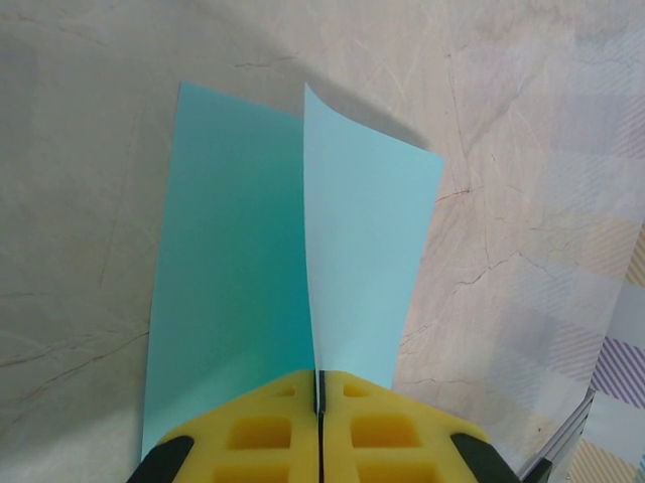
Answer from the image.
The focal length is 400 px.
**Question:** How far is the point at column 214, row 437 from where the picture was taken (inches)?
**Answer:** Roughly 2.5 inches.

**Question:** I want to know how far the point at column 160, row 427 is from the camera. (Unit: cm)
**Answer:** I'd say 9.7 centimeters.

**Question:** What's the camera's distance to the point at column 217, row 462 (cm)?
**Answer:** I'd say 5.7 centimeters.

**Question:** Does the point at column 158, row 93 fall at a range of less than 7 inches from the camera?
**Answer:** Yep.

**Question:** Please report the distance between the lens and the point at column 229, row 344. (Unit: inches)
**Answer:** 4.1 inches or so.

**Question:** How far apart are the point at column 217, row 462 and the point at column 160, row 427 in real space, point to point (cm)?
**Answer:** My estimate is 4.9 centimeters.

